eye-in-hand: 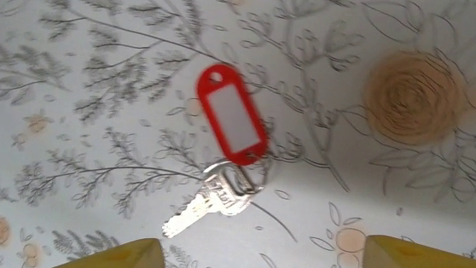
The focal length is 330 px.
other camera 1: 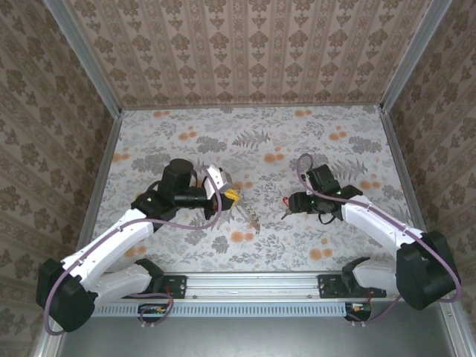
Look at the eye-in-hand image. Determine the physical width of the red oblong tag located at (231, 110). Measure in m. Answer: 0.023
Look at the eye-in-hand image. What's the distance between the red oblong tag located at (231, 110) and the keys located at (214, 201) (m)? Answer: 0.044
